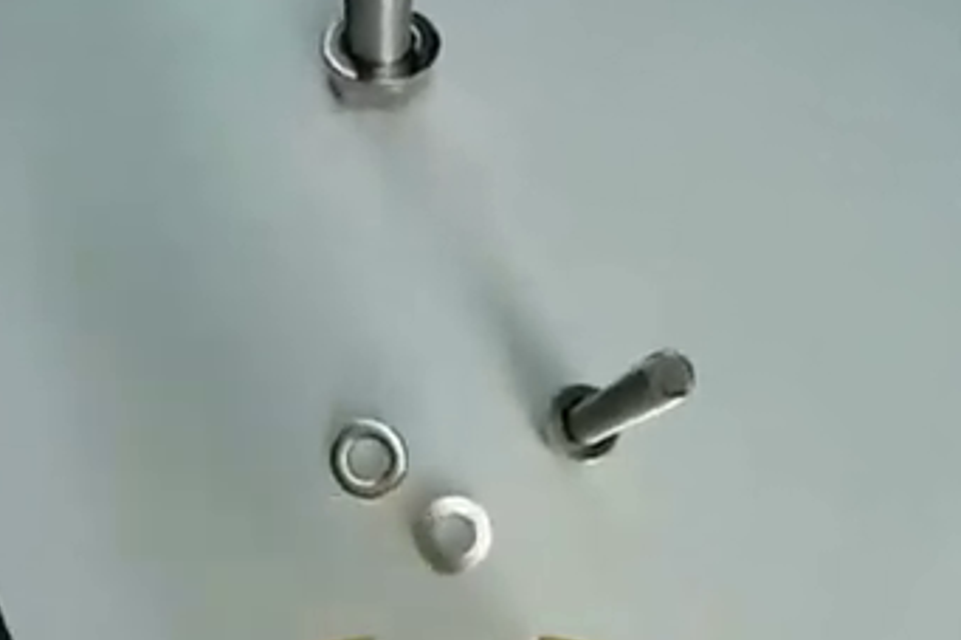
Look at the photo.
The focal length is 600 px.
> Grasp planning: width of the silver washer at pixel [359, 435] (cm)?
I'd put it at 2.0 cm.
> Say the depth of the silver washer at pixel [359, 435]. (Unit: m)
The silver washer at pixel [359, 435] sits about 0.153 m away.
